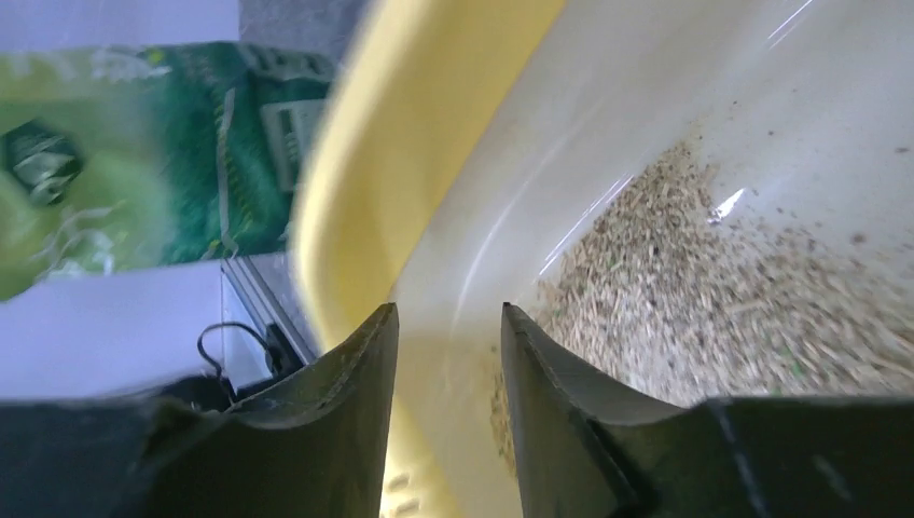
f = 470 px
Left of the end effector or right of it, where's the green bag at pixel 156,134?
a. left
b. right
a.
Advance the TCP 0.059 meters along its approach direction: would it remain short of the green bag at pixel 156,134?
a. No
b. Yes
b.
